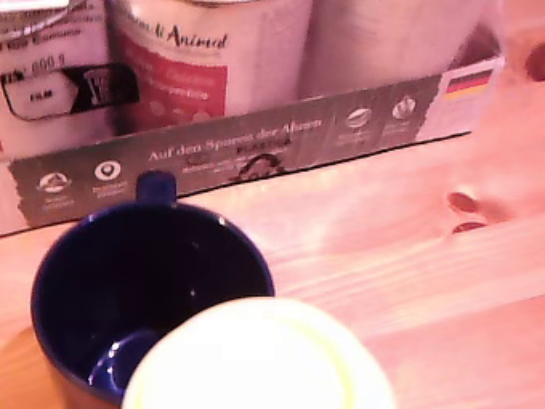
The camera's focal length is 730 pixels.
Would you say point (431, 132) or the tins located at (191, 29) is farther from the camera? Point (431, 132).
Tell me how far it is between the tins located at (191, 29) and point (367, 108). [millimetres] 114 mm.
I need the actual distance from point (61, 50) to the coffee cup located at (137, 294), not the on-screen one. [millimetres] 103 mm.
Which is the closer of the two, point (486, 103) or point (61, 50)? Point (61, 50).
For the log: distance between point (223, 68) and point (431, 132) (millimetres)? 146 mm.
